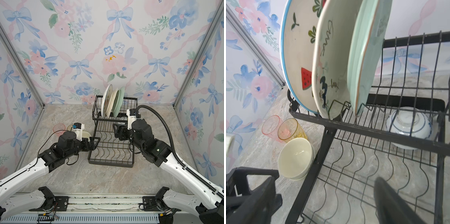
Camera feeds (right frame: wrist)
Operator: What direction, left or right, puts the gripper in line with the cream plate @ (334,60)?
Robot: Right.
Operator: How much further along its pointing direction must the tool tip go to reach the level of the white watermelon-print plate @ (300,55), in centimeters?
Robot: About 13.7 cm.
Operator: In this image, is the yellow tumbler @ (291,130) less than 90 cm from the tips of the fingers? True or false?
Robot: True.
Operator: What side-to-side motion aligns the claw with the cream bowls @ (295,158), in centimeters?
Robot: 9.6 cm left.
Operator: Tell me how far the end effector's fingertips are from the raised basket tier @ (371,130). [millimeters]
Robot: About 108 mm.
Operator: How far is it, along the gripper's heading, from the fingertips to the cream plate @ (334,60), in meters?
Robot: About 0.144 m.
